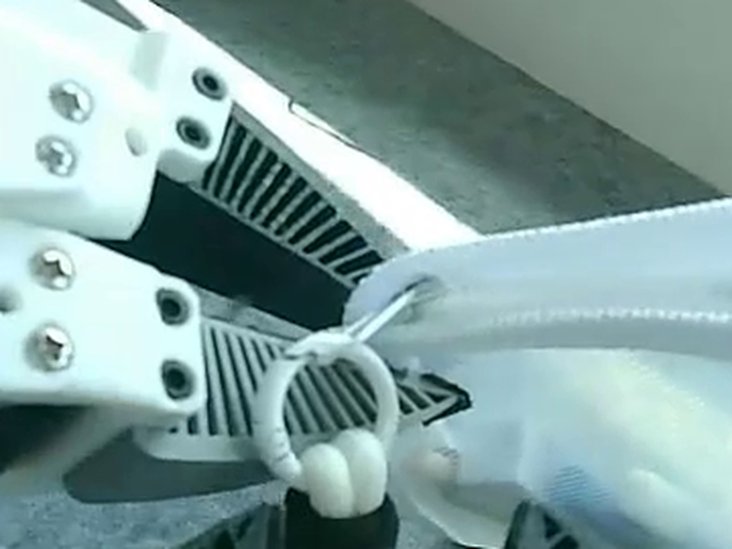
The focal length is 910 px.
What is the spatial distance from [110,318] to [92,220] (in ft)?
0.05

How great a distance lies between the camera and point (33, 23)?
0.12 metres

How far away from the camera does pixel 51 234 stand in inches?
4.41

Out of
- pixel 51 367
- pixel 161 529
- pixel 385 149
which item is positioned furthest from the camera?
pixel 385 149

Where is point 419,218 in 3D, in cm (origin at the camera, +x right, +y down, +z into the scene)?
(2.6, -2.7, 45.5)

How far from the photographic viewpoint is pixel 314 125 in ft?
1.64

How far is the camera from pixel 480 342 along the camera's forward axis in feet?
0.47

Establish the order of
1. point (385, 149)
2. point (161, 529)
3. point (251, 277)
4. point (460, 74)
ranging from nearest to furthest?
point (251, 277)
point (161, 529)
point (385, 149)
point (460, 74)

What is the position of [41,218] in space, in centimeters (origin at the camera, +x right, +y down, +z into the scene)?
(-4.0, -0.7, 11.3)

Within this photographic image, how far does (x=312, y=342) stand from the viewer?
0.14m

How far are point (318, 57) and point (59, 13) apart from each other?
1.439ft

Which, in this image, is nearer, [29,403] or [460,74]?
[29,403]

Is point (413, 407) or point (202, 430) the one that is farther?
point (413, 407)

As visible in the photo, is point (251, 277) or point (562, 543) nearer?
point (562, 543)

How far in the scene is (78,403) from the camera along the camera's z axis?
0.367 ft

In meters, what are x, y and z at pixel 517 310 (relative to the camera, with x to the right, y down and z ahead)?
(0.023, 0.005, 0.140)

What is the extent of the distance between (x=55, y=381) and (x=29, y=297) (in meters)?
0.01

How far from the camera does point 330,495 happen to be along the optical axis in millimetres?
115

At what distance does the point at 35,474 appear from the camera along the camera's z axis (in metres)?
0.13

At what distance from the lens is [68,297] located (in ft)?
0.36

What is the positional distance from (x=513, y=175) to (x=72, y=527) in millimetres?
305

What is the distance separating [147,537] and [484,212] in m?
0.25
